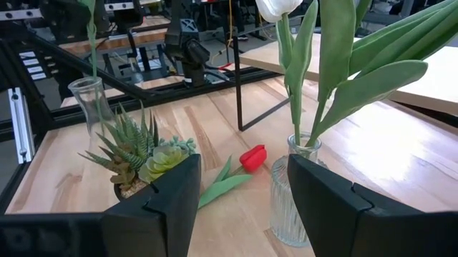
In the approach direction, what's the distance between the fingertips and the white tulip (mm)? Digits only.
102

In camera terms, does the TCP go up or down to point at the white tulip?
up

The white tulip, left or right of the fingertips, and how much (mm)? Digits only. Use signs: + is right.
+20

